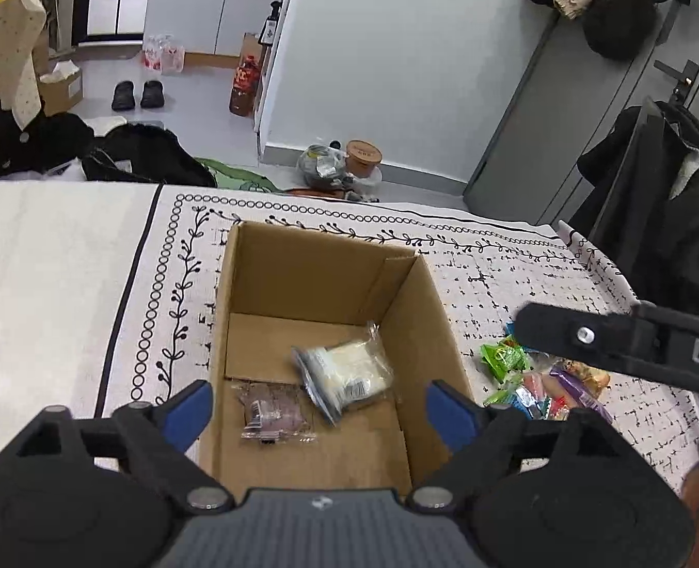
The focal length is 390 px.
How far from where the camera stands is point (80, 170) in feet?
2.648

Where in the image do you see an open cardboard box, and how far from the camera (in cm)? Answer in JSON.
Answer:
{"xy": [423, 311], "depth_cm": 29.1}

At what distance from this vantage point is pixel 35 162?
2.816 ft

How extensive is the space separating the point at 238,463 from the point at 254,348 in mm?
100

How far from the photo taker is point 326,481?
24.3 cm

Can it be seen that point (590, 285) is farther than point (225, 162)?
No

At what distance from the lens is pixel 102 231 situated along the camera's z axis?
13.49 inches

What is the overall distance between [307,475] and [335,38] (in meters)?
1.314

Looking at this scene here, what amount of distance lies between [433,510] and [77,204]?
46.1 centimetres

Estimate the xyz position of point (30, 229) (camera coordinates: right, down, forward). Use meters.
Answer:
(-0.348, -0.064, 0.310)

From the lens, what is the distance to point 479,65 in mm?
1239

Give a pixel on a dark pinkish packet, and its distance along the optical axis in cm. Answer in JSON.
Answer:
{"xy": [273, 414], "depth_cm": 23.6}

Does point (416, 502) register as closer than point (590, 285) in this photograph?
Yes

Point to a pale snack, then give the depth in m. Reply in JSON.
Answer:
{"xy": [350, 373], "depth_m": 0.286}

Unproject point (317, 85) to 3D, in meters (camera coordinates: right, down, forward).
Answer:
(-0.105, -0.711, 1.246)

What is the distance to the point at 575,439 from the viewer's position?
7.6 centimetres

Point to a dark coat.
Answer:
[660,197]

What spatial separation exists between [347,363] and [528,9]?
1503 mm

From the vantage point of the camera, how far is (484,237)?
52.8 cm

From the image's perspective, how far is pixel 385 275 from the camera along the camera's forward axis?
1.052ft

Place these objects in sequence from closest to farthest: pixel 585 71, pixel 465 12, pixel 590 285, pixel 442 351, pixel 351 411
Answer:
1. pixel 442 351
2. pixel 351 411
3. pixel 590 285
4. pixel 585 71
5. pixel 465 12
